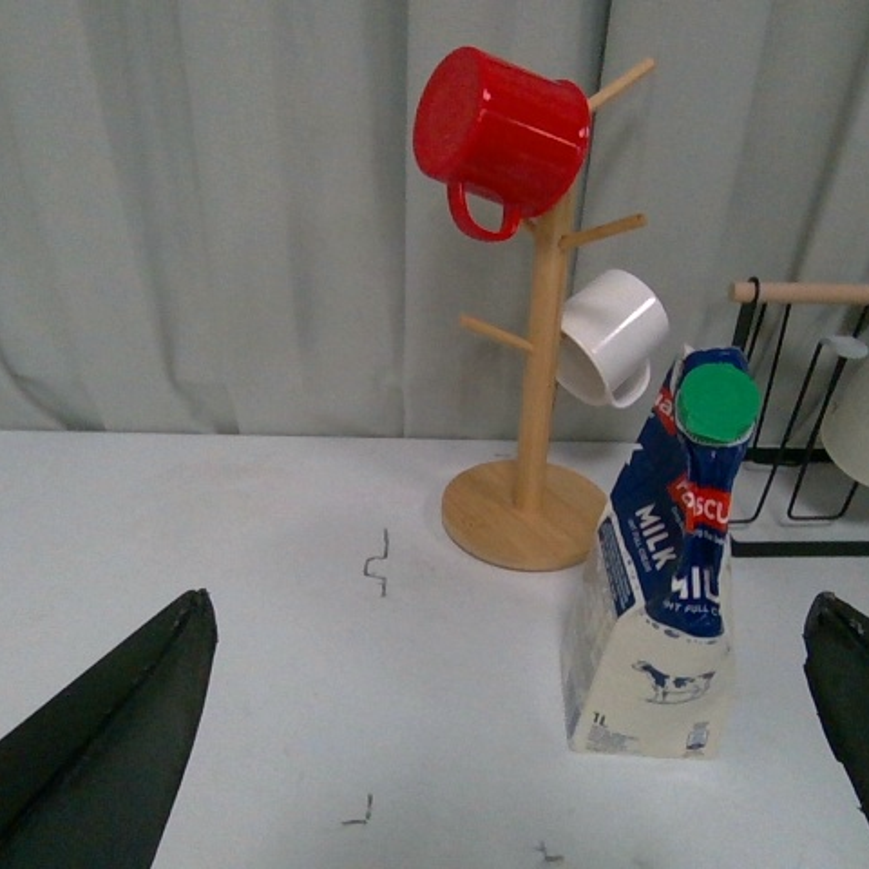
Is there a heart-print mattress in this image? No
How far is the milk from my fingertips in centimeters? 23.1 centimetres
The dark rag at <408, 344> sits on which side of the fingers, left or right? Not found
